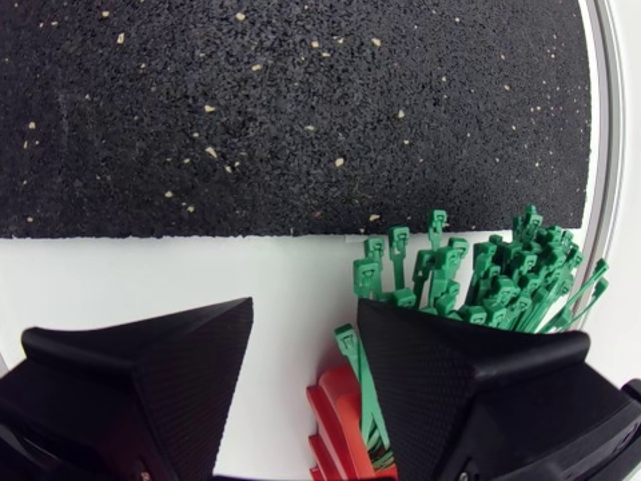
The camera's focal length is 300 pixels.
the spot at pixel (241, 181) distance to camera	14cm
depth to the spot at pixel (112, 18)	9cm
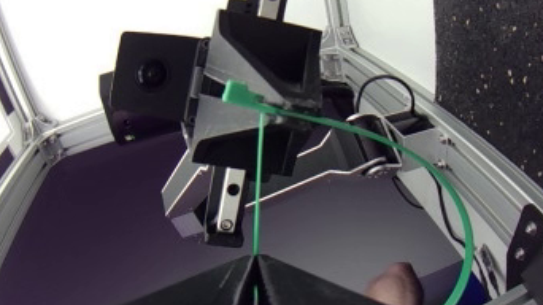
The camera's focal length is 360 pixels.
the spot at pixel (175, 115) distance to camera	19cm
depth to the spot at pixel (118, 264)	148cm
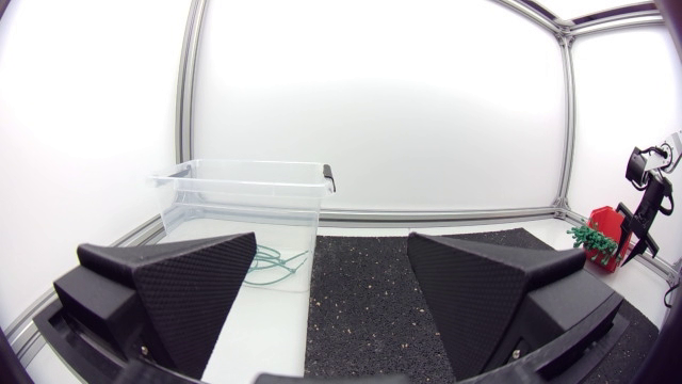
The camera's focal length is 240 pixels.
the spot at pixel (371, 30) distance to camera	56cm
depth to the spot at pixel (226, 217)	31cm
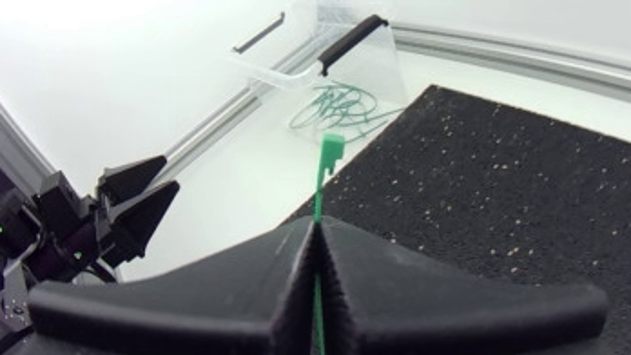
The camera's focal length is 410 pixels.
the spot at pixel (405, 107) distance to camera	63cm
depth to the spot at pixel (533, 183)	42cm
